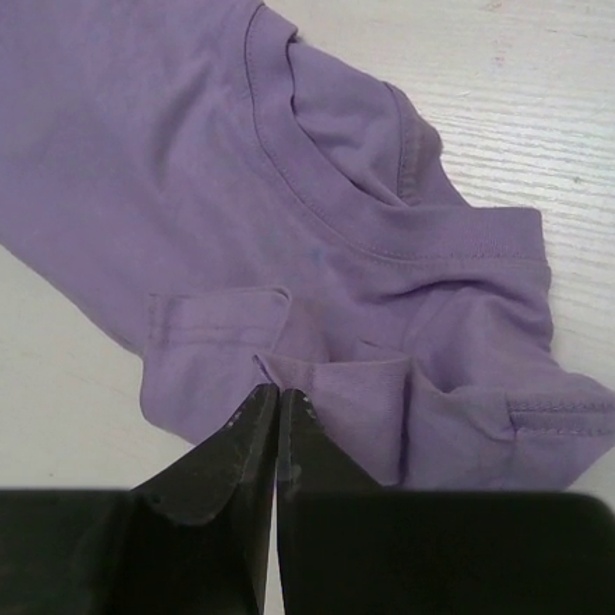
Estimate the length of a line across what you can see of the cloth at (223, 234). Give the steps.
Real span ≈ 16.2 cm
Opposite edges: (126, 346), (365, 74)
Span in pixels = √((365 − 126)² + (346 − 74)²) = 362 px
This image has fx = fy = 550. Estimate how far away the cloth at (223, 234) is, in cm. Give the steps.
Depth = focal length × real span / span in pixels = 550 × 16.2 / 362 = 24.6 cm
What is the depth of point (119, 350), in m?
0.27
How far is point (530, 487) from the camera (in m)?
0.16
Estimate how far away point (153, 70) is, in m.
0.25
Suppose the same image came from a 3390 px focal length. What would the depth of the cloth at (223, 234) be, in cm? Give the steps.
Depth = focal length × real span / span in pixels = 3390 × 16.2 / 362 = 151.7 cm
